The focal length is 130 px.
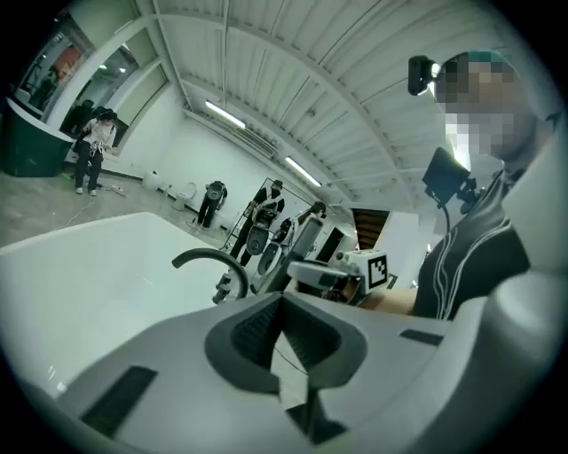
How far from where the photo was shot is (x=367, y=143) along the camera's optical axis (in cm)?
165.1

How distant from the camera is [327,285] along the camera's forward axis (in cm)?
18.0

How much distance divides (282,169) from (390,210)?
3051mm

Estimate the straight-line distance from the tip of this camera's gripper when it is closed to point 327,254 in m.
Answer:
4.695

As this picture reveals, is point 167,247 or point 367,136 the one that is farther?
point 367,136

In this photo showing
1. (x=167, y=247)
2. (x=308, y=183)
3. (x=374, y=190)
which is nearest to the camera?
(x=167, y=247)

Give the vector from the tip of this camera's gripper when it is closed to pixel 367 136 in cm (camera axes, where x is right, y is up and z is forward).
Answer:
(126.9, 139.2, 142.5)

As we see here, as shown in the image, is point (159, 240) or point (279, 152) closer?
point (159, 240)

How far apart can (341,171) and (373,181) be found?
0.736 m

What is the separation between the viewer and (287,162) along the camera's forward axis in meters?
3.762

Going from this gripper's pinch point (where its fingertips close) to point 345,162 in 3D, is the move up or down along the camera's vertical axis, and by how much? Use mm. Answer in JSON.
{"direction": "up", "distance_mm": 1355}

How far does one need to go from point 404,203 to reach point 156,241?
139.10 inches

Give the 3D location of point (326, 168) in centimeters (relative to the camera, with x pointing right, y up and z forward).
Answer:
(107.1, 138.0, 293.8)

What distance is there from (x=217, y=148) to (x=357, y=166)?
3.661 metres

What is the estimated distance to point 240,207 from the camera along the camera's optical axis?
383.3cm

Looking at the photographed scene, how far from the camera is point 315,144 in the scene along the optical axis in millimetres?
2393

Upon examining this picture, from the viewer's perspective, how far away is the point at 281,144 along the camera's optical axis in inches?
118.57

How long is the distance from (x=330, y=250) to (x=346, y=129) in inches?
144.98

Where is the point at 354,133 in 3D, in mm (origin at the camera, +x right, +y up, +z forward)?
(1123, 1432, 1643)

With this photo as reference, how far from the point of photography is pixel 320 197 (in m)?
4.326

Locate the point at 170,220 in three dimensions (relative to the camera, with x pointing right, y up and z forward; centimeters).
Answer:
(-208.2, 12.2, 210.3)

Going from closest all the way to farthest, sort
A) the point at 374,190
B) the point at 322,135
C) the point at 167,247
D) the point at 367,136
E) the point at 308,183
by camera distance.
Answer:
the point at 167,247 < the point at 367,136 < the point at 322,135 < the point at 374,190 < the point at 308,183

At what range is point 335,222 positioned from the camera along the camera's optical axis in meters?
4.554

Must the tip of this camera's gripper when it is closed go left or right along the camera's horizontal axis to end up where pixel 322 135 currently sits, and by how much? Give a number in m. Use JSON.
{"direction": "right", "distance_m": 0.740}

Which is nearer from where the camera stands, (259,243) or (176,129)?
(259,243)

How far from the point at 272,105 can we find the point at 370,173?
88.49 inches

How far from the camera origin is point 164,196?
3002mm
